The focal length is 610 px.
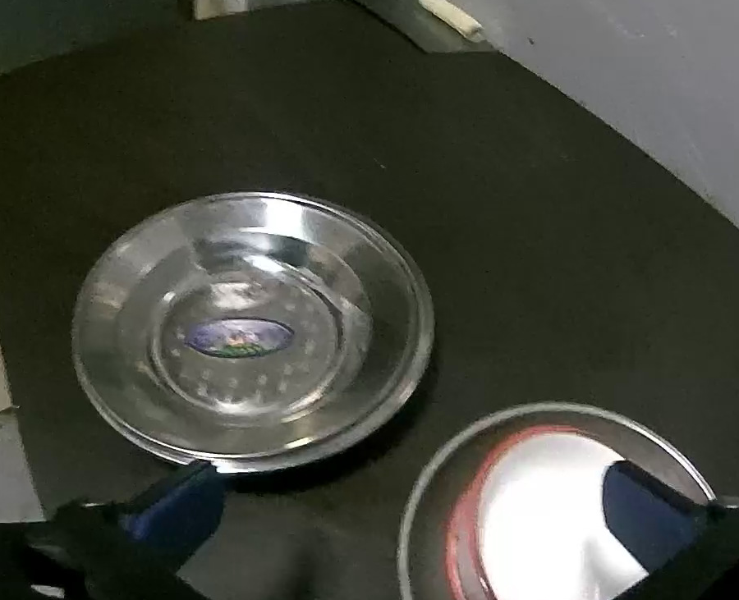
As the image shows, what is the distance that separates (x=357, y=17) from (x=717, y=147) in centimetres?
36.5

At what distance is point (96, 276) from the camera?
0.27 meters

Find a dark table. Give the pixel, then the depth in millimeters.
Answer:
(569, 215), 383 millimeters

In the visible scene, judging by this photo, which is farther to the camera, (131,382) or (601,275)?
(601,275)

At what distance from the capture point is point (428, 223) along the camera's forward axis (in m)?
0.36

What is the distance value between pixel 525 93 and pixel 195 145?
0.909ft

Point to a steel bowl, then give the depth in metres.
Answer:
(651,437), 0.214 metres

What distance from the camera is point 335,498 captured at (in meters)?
0.24

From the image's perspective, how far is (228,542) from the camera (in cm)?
22.7

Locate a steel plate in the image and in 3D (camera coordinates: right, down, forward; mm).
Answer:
[251,336], at (-56, 17, 288)

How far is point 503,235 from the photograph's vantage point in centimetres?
36.4

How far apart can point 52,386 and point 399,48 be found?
16.48 inches

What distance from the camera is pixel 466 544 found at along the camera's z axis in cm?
16.5

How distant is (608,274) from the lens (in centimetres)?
34.8

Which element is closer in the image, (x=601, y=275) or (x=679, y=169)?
(x=601, y=275)

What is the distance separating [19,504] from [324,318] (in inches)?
37.31

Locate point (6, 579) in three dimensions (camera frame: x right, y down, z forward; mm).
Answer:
(-51, 37, 67)

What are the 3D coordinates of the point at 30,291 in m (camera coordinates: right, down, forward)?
(-0.189, -0.006, 0.305)

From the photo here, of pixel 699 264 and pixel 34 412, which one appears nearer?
pixel 34 412

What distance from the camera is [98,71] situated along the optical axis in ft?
1.54
